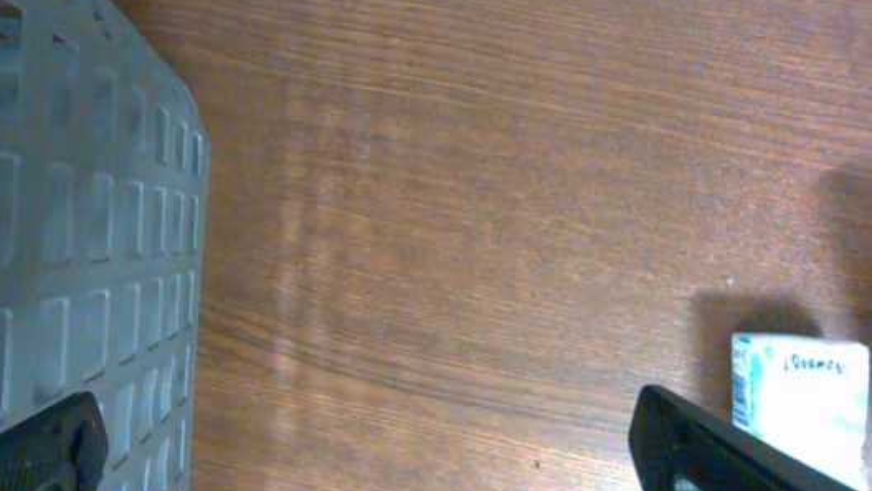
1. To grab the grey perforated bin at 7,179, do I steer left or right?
left
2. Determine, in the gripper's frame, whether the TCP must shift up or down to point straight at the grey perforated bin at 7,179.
up
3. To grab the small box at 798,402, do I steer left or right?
right
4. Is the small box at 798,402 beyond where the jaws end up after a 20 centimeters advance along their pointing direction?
No.
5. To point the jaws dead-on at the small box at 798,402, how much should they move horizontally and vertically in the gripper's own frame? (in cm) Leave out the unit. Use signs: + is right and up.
[20.4, -11.4]
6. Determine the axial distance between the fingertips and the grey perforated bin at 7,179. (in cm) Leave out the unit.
4.6
